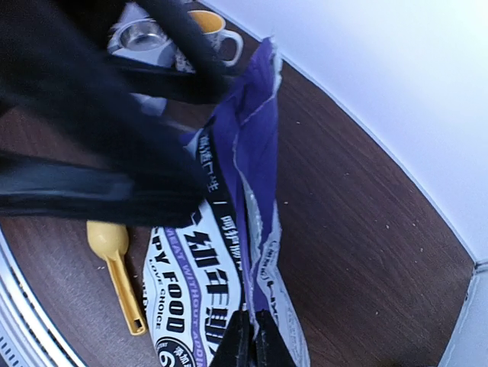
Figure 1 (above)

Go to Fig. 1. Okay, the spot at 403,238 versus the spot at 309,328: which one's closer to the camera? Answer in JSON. {"estimate": "spot at 309,328"}
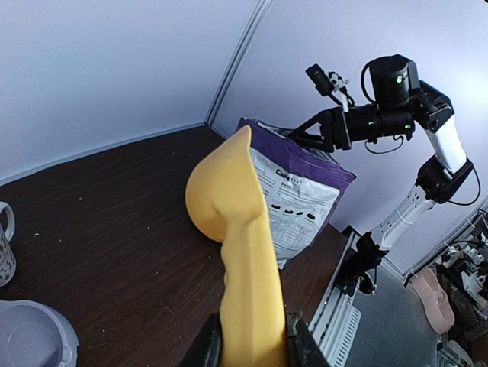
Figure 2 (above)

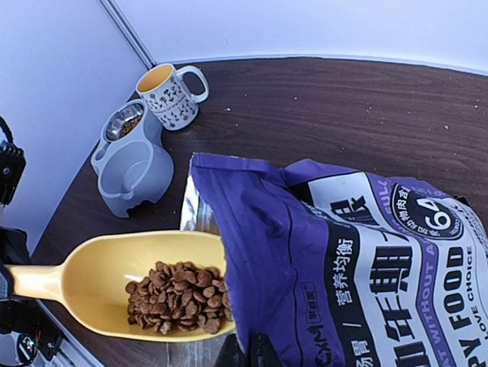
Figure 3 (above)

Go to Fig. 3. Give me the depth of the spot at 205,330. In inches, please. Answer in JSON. {"estimate_in": 5.4}
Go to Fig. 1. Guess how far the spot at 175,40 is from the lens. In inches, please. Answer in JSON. {"estimate_in": 3.0}
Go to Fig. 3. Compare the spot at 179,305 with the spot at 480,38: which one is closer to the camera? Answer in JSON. {"estimate": "spot at 179,305"}
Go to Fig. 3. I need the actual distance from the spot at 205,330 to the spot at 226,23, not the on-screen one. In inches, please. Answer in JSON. {"estimate_in": 26.9}
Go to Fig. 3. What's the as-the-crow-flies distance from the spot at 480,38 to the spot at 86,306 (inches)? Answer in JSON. {"estimate_in": 27.0}
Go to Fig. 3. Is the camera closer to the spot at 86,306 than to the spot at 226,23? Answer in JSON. {"estimate": true}
